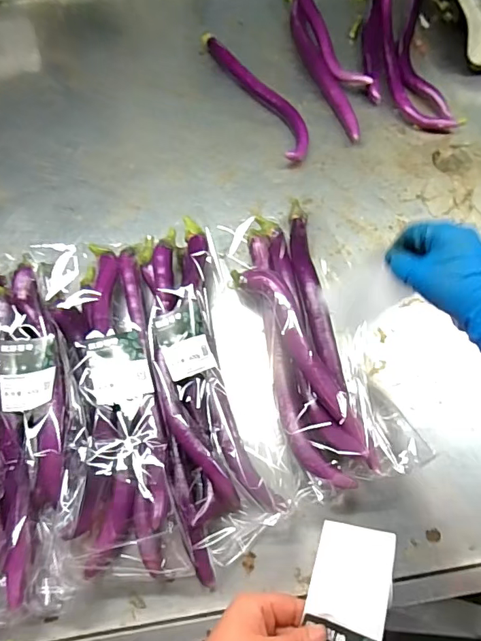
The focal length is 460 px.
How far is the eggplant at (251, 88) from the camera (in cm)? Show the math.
Edges: (206, 33), (302, 162)
Physical span ≈ 26.0 cm
Span in pixels = √((302 - 206)² + (162 - 33)²) = 161 px
Depth = focal length × physical span / span in pixels = 460 × 26.0 / 161 = 74.3 cm
